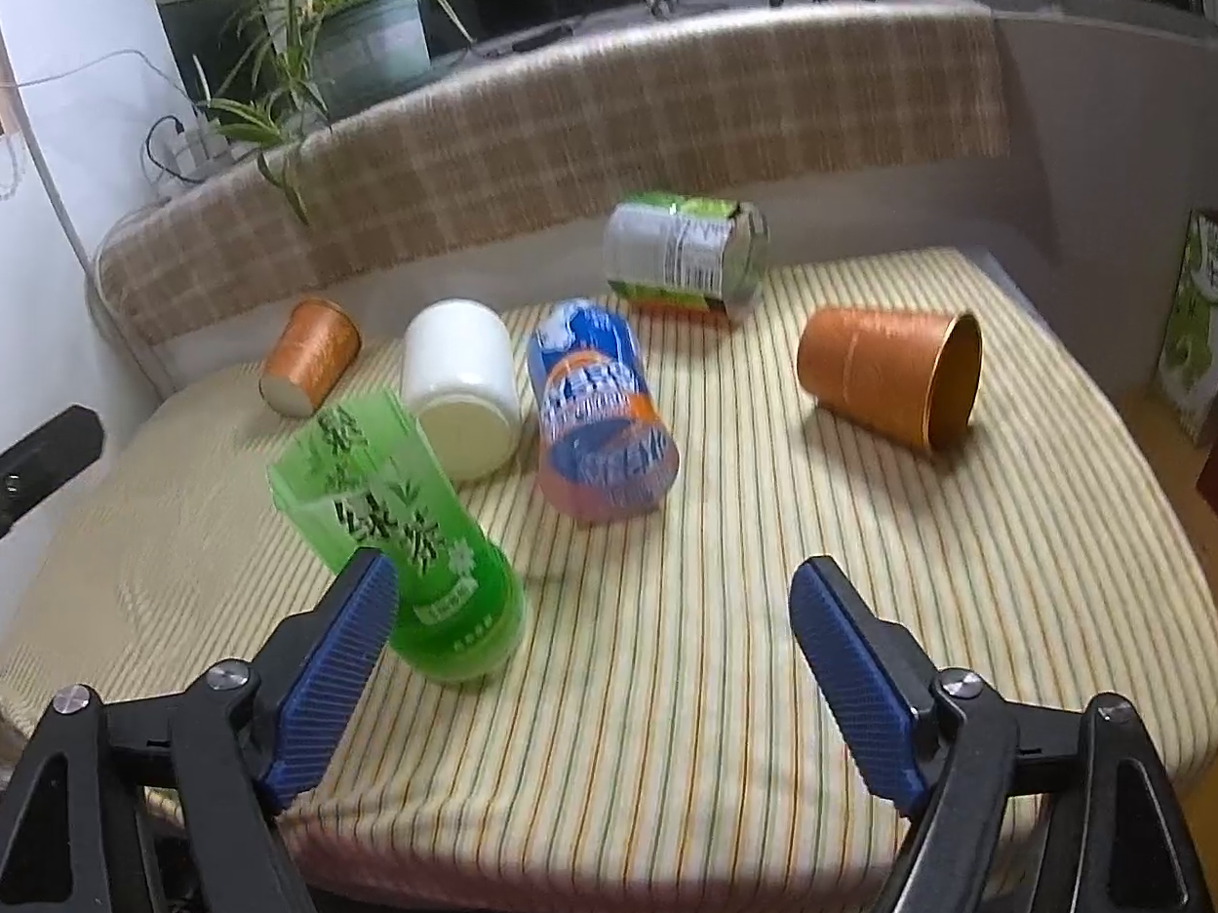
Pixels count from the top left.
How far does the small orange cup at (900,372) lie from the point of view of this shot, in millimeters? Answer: 249
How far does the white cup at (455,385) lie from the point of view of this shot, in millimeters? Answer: 310
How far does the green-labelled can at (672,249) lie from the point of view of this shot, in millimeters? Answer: 383
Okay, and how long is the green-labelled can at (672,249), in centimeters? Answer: 11.6
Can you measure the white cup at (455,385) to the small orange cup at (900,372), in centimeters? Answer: 22.2
